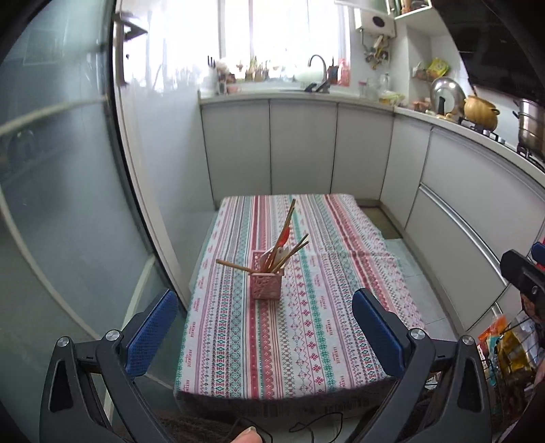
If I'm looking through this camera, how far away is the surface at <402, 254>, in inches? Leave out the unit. 41.4
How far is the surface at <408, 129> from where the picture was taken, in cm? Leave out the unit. 91.7
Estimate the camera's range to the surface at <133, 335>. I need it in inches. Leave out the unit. 2.8
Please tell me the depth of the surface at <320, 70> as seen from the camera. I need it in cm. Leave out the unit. 117.0
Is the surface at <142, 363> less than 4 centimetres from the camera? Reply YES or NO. NO
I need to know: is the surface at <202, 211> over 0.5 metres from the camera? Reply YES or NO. YES
